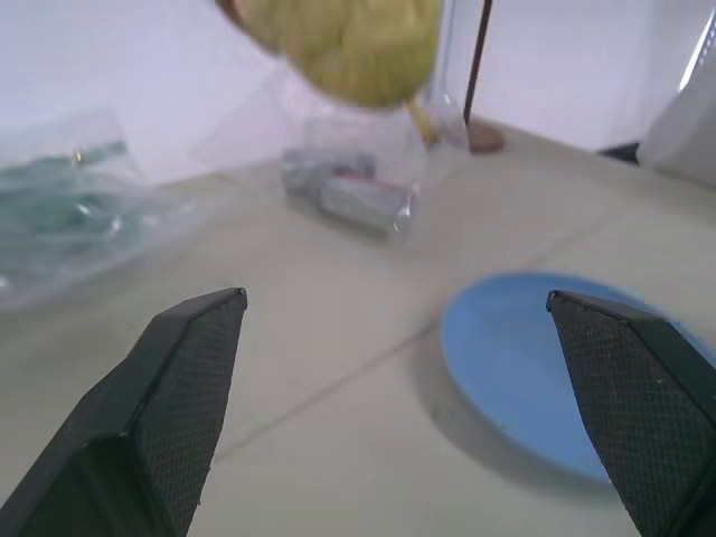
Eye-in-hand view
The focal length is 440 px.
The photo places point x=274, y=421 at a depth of 28 centimeters.
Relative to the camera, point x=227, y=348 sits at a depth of 9 centimeters.
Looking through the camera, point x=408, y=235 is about 49 centimeters away.
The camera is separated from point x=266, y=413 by 29 centimeters.
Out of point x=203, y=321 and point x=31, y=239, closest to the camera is point x=203, y=321.
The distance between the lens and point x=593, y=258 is 46 centimeters.
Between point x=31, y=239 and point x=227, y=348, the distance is 42 centimeters.
